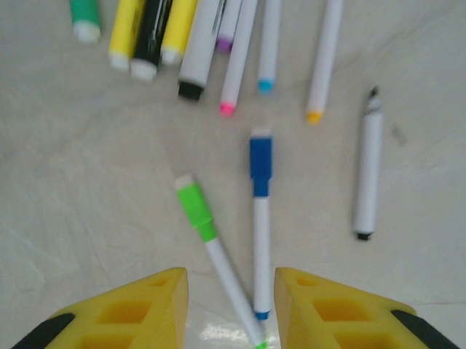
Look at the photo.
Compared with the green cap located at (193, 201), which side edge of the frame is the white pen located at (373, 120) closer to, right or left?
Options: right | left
right
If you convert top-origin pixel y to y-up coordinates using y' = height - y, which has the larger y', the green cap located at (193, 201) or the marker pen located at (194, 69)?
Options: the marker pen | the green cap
the marker pen
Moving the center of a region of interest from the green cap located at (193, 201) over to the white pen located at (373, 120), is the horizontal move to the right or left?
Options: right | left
right
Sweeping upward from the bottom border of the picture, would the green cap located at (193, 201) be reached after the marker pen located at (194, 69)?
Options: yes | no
no
